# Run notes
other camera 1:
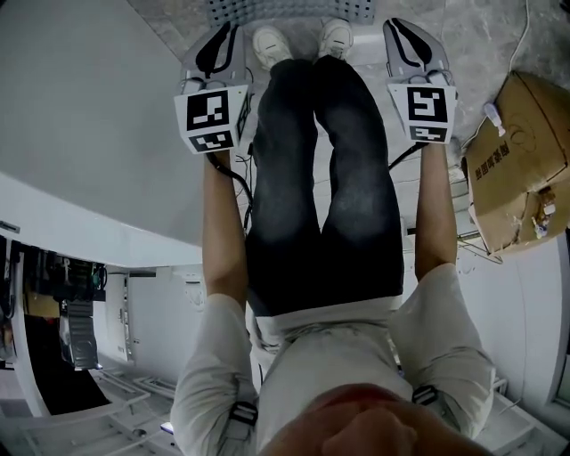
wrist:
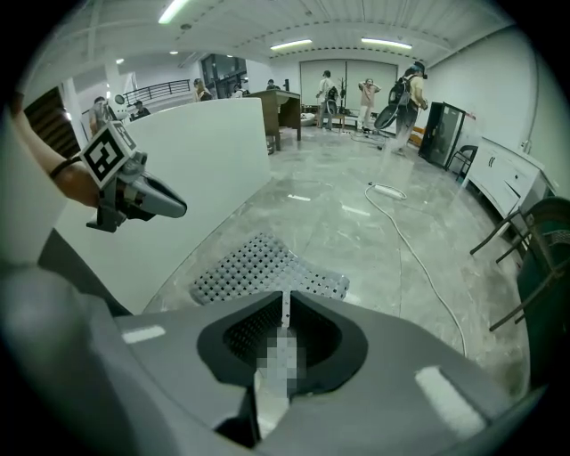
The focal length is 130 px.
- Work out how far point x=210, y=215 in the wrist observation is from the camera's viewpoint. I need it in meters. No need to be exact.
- 0.59 m
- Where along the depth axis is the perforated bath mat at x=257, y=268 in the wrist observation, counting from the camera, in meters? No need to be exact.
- 0.45 m
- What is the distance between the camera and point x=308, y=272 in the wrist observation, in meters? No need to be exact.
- 0.45 m
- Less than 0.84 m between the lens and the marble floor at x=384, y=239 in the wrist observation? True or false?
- True
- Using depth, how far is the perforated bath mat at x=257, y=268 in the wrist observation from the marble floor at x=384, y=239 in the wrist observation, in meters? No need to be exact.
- 0.55 m
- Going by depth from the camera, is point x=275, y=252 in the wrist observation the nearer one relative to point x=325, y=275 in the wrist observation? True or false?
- False
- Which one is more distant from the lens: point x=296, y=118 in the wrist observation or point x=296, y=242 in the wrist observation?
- Point x=296, y=118 in the wrist observation
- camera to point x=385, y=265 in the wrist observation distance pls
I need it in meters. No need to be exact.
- 0.44 m
